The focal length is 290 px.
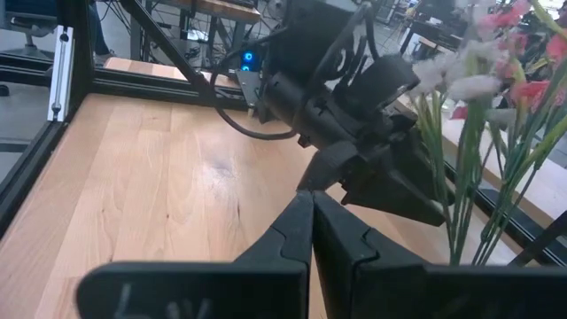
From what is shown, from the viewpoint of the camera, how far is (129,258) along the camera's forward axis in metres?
0.286

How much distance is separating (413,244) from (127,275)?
0.455 metres

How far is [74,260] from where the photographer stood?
26.9 centimetres

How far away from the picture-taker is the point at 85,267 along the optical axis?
0.875ft

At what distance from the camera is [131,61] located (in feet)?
2.133

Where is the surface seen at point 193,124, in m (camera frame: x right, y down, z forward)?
(-0.161, -0.060, 0.516)

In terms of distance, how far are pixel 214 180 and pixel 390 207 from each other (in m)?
0.254

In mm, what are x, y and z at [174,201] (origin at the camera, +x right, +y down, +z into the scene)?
(-136, 55, 361)

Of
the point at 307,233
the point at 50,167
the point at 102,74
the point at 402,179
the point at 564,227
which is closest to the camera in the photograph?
the point at 307,233

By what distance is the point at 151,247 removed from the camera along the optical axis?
0.302 meters

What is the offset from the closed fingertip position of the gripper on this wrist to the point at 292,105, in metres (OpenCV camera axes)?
(-0.001, -0.070, 0.176)

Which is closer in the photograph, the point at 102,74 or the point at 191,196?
the point at 191,196

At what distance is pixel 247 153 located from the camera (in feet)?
1.605

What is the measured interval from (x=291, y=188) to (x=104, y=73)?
40.8 cm

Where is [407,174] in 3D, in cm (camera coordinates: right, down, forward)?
(11.8, 1.6, 27.1)

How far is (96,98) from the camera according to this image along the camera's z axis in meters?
0.498

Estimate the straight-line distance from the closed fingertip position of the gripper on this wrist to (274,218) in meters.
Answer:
0.285

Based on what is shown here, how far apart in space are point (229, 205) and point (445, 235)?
0.348 meters

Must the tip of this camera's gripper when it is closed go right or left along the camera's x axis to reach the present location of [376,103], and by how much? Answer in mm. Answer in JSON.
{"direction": "right", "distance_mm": 70}

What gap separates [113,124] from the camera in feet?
1.483

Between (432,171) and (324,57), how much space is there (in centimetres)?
14.4

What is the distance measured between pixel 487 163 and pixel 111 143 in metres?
0.512

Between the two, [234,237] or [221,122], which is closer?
[234,237]

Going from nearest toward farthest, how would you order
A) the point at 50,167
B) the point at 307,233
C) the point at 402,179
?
the point at 307,233 → the point at 402,179 → the point at 50,167

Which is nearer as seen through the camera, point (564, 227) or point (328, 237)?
point (328, 237)

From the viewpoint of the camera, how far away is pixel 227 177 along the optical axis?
42.6 cm

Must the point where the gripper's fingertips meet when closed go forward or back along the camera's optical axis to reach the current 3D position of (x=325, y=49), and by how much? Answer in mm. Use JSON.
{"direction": "forward", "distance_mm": 147}
